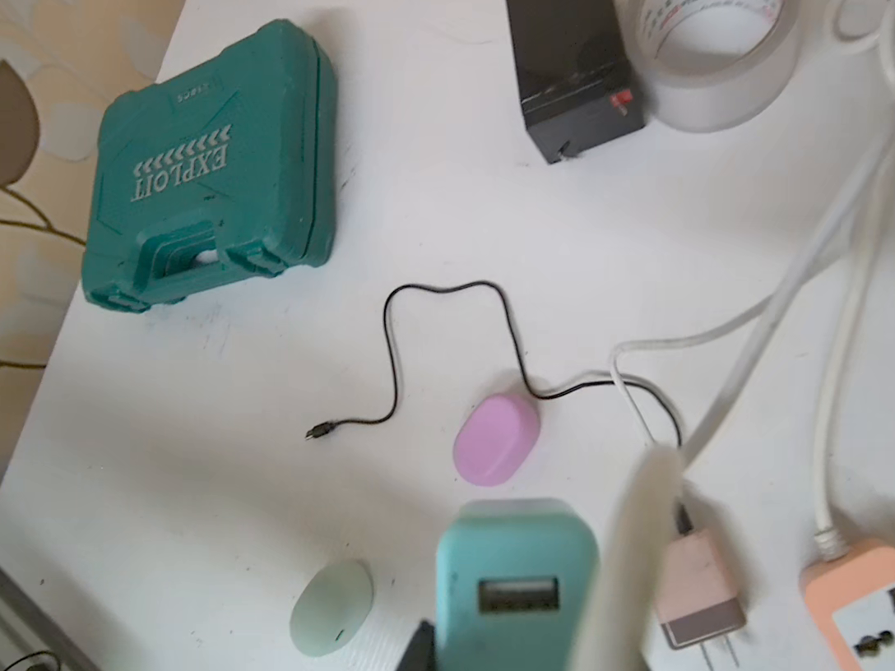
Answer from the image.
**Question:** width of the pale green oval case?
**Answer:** roughly 4.9 cm

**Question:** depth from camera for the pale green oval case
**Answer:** roughly 38.1 cm

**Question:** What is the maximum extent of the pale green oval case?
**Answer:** roughly 7.5 cm

